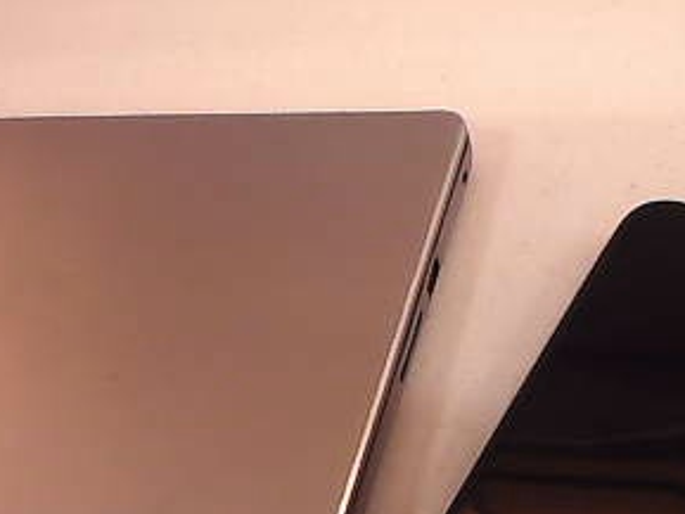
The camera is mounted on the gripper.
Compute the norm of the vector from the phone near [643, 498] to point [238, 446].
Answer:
108mm
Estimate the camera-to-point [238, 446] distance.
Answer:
291mm
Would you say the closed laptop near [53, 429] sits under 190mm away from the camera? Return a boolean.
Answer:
False
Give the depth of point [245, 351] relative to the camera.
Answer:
314mm
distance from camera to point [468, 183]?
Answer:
368mm
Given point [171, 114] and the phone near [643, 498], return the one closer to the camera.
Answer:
The phone near [643, 498]
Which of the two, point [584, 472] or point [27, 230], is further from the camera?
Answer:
Point [27, 230]
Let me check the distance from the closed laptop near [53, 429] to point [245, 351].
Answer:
57mm
